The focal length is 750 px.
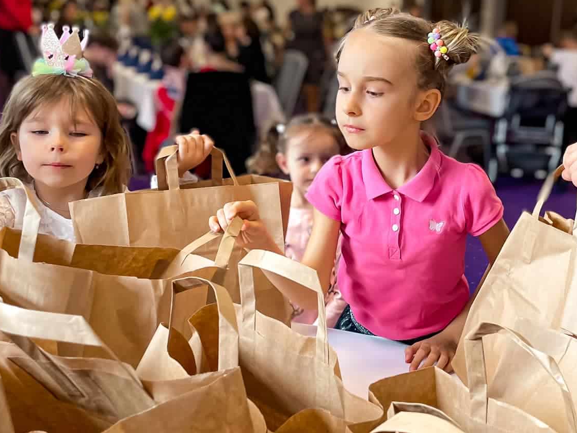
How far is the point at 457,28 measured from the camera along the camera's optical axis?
47.2 inches

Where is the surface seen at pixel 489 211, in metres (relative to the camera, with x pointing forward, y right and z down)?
(1.21, 0.33, -0.01)

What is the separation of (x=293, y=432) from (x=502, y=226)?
66 centimetres

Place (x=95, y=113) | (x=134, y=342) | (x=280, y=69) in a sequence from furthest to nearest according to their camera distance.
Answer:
(x=280, y=69)
(x=95, y=113)
(x=134, y=342)

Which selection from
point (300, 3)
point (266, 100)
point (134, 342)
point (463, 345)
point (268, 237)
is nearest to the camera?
point (463, 345)

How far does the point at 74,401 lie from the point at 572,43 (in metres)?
6.20

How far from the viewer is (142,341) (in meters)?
0.94

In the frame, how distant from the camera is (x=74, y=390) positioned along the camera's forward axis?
736mm

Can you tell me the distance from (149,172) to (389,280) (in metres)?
4.16

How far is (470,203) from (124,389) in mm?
698

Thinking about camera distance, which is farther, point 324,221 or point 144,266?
point 324,221

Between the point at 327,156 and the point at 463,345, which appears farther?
the point at 327,156

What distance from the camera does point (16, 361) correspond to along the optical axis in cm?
78

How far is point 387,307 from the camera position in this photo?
1.26 metres

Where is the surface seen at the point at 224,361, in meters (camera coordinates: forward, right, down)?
(0.79, -0.06, 0.15)

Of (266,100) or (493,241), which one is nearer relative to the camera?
(493,241)

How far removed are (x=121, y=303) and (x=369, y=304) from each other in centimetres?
49

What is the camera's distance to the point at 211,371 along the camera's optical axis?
0.87m

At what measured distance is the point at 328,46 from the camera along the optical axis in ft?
24.5

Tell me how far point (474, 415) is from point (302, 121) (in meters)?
1.53

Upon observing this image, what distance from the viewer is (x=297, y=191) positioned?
2.04m

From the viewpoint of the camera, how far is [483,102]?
17.9ft

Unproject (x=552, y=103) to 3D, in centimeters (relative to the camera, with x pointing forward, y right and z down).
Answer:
(515, 187, -80)
